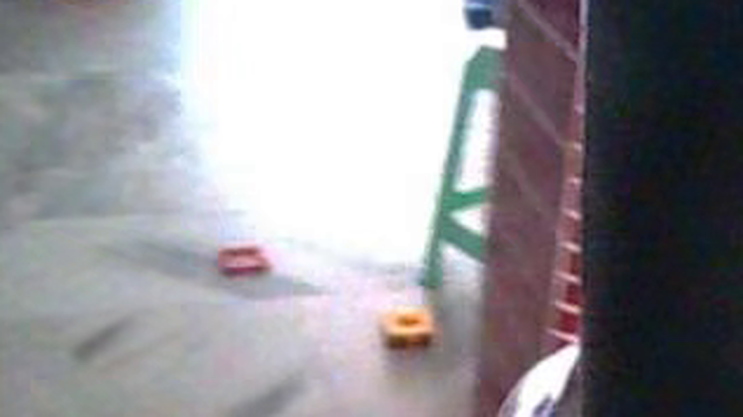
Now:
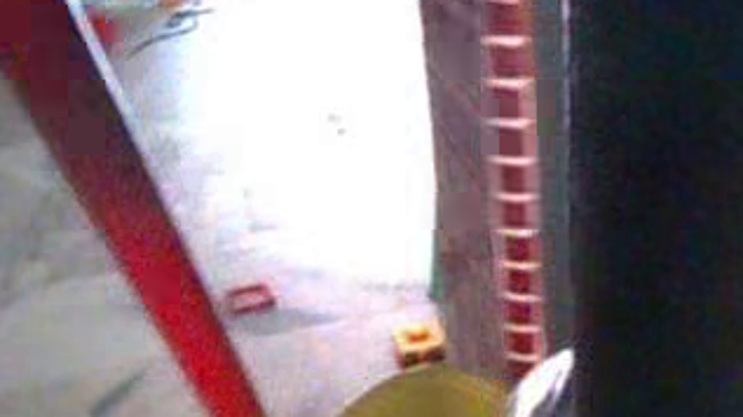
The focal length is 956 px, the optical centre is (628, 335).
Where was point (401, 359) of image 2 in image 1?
[389, 341]
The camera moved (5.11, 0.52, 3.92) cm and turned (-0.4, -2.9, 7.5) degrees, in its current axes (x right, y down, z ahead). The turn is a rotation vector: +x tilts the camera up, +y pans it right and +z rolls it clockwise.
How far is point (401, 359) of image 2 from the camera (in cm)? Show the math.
In image 1: (389, 341)
Lens distortion: small
Without the rotation = (389, 341) rotated by (0.4, 2.9, -7.5) degrees = (442, 362)
Shift in x = 442 - 401 = 41 px
Pixels from centre = 442 - 628 = -186 px
Depth = (focal length * move right - pixels from centre * move ahead) / shift = (956 * 5.11 - (-186) * 3.92) / 41 = (4885.16 - (-729.12)) / 41 = 5614.28 / 41 = 136.9 cm
